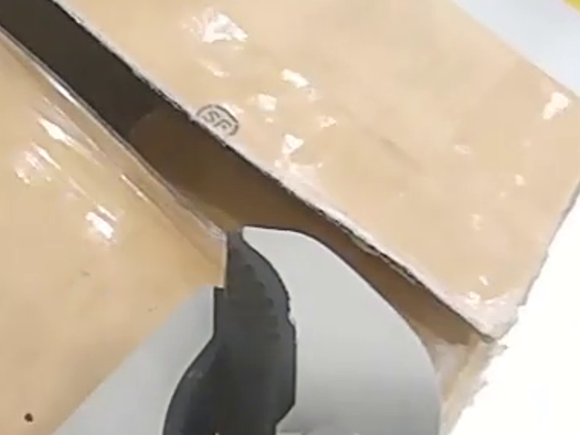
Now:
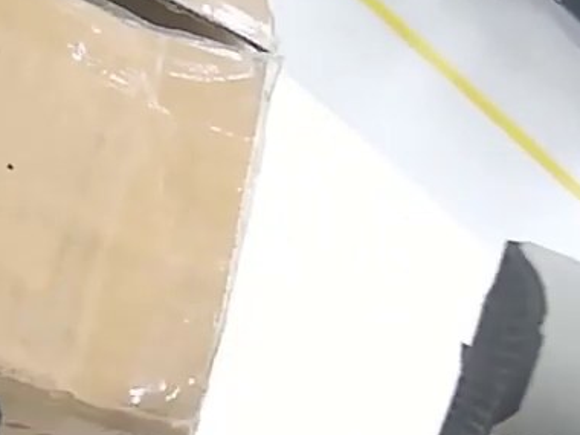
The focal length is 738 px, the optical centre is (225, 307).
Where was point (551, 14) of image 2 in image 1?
out of view
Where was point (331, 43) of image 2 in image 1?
[501, 27]
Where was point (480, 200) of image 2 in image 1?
out of view
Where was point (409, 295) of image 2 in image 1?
out of view
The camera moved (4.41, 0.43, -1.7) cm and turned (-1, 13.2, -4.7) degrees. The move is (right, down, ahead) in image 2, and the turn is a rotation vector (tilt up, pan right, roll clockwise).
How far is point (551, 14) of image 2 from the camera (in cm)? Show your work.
In image 1: out of view, so can't triangulate
Depth: about 306.4 cm
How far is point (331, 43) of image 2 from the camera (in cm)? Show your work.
In image 1: (501, 27)
Lens distortion: too large to triangulate
Depth: about 196.3 cm
